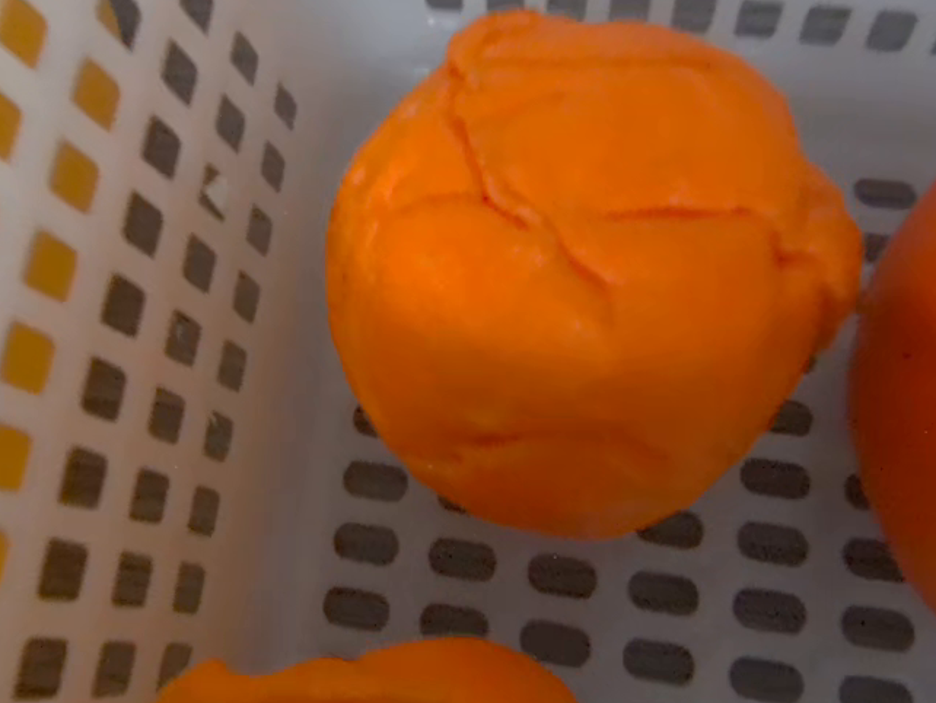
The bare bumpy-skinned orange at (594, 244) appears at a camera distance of 11 cm.
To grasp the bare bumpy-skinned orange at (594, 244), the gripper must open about 6 cm.
